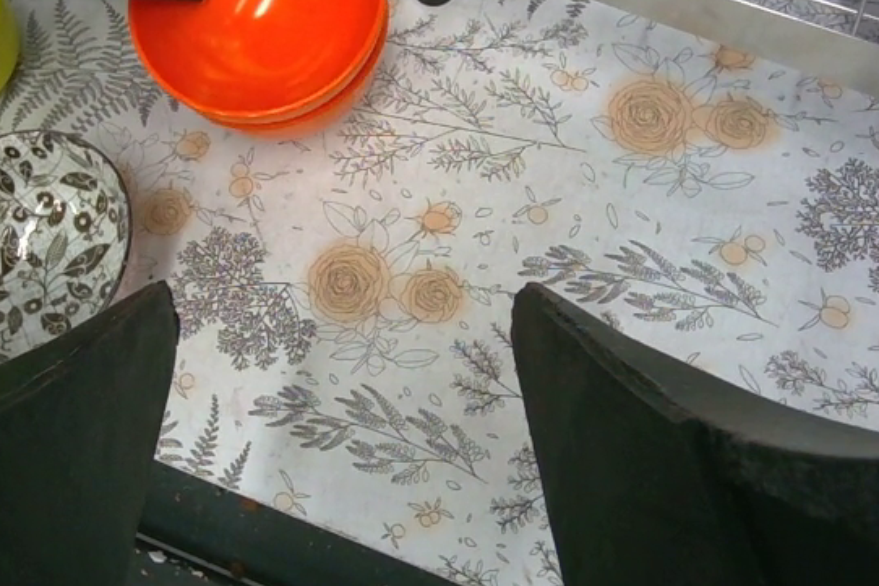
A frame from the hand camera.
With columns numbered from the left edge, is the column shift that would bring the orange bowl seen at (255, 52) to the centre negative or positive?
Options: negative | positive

positive

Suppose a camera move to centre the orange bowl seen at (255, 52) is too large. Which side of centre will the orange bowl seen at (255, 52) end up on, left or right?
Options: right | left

right

